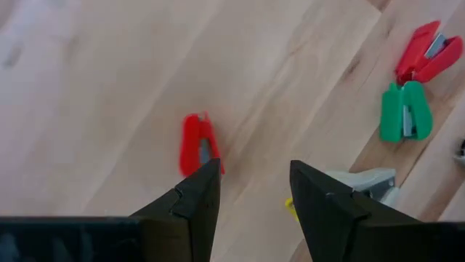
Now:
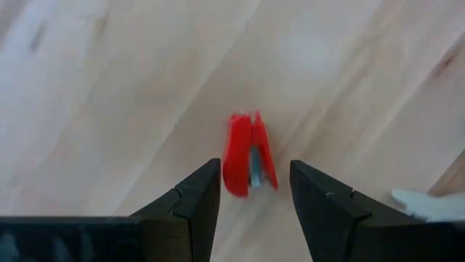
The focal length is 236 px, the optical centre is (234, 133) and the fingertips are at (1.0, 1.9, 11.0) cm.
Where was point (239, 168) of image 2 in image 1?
[192, 159]
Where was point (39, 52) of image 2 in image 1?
[16, 67]
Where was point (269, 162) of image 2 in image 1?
[216, 153]
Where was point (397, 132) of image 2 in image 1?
[320, 125]
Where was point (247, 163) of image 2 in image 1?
[198, 155]
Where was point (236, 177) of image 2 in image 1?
[190, 167]
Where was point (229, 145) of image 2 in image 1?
[183, 141]
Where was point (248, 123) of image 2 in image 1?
[197, 120]
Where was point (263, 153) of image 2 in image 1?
[211, 146]
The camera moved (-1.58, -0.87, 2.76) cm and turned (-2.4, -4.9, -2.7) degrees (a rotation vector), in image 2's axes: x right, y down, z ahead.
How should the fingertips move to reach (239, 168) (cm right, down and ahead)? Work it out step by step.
Match in image 1: (192, 159)
Lens distortion: small
Corrected for the turn = (192, 159) rotated by (2.4, 4.9, 2.7) degrees = (212, 147)
Shift in x = 212 - 239 = -27 px
Pixels from centre = 212 - 234 = -22 px
Depth = (focal length * move right - pixels from centre * move ahead) / shift = (236 * (-1.58) - (-22) * 2.76) / (-27) = (-372.88 - (-60.72)) / (-27) = -312.16 / (-27) = 11.6 cm
Right of the camera = (x - centre x) * depth / focal length = (239 - 234) * 11.6 / 236 = 0.2 cm
Down from the camera = (y - centre y) * depth / focal length = (168 - 133) * 11.6 / 236 = 1.7 cm
Offset = (right, down, depth) - fingertips = (0.2, 1.7, 11.6) - (1.0, 1.9, 11.0) = (-0.8, -0.2, 0.6) cm
Would closing now pinch that exact spot? maybe
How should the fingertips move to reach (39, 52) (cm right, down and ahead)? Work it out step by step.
Match in image 1: (16, 67)
Lens distortion: small, but the parallax is too slight for a reliable depth
Depth by eye ≈ 11.5 cm
Right of the camera = (x - centre x) * depth / focal length = (39 - 234) * 11.5 / 236 = -9.5 cm
Down from the camera = (y - centre y) * depth / focal length = (52 - 133) * 11.5 / 236 = -3.9 cm
Offset = (right, down, depth) - fingertips = (-9.5, -3.9, 11.5) - (1.0, 1.9, 11.0) = (-10.5, -5.8, 0.5) cm
Would closing now pinch that exact spot? no
